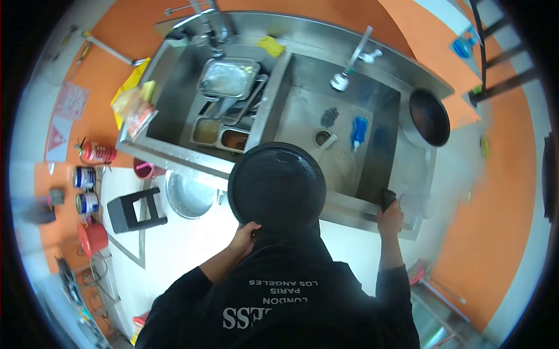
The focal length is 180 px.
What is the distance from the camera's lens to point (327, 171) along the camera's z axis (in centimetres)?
92.8

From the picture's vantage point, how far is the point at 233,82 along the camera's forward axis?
0.778m

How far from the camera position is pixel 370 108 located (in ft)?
2.718

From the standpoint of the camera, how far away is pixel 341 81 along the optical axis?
46.5 centimetres

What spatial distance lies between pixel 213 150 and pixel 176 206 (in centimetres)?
68.8

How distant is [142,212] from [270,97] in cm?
167.2

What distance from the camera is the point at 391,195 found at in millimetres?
528

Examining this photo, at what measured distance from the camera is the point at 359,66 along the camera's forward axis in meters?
0.596

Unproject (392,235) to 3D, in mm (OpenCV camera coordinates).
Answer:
(340, 182, 460)

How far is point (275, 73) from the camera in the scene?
1.944 ft

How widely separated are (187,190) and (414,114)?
1545 mm

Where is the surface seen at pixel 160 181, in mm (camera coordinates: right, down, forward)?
(-1144, 42, 1371)

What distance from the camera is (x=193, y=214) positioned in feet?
4.074

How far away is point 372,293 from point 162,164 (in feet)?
2.804

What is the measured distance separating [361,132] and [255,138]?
563 mm

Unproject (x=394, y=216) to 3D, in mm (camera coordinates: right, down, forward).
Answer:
(364, 128, 495)

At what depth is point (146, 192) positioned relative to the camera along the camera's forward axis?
1.378 meters
